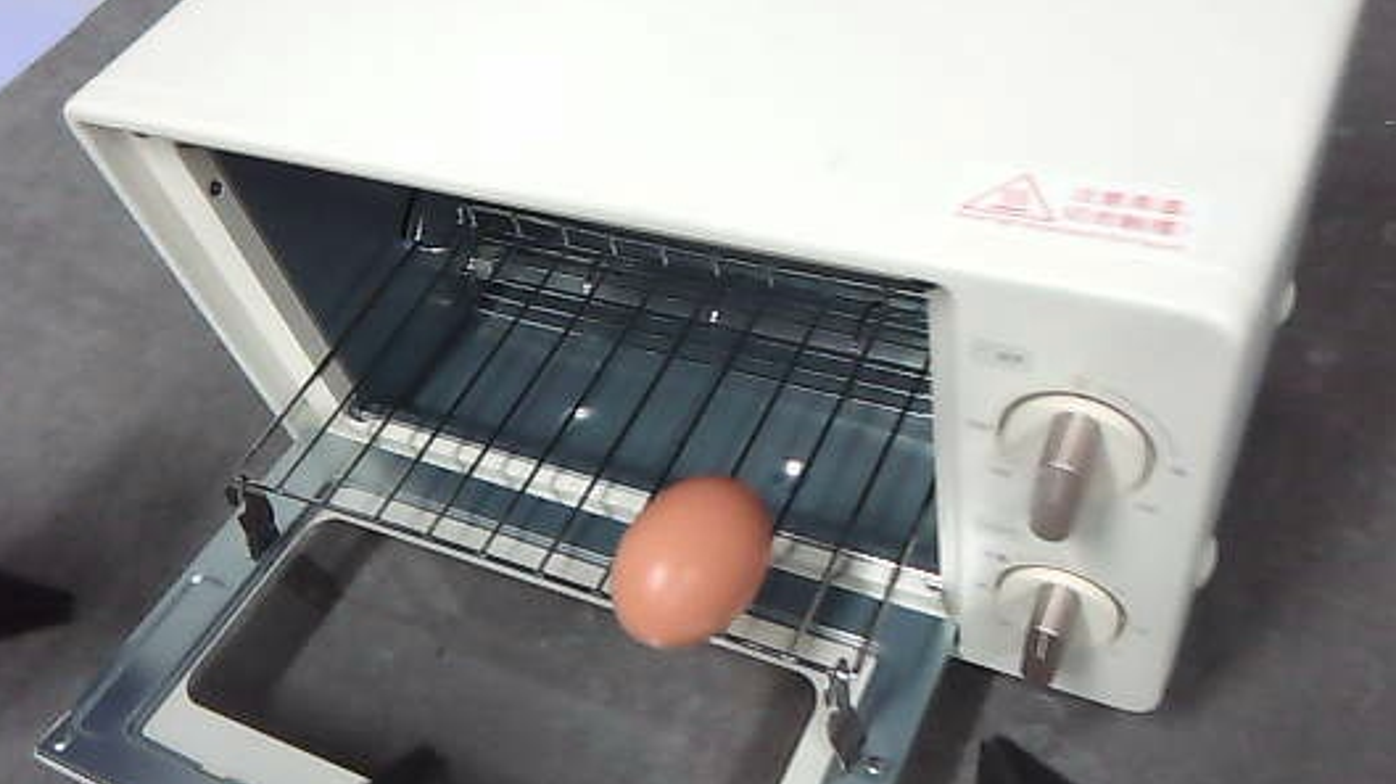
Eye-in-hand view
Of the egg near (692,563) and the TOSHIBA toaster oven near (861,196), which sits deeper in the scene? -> the egg
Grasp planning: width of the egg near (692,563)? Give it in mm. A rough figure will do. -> 59 millimetres
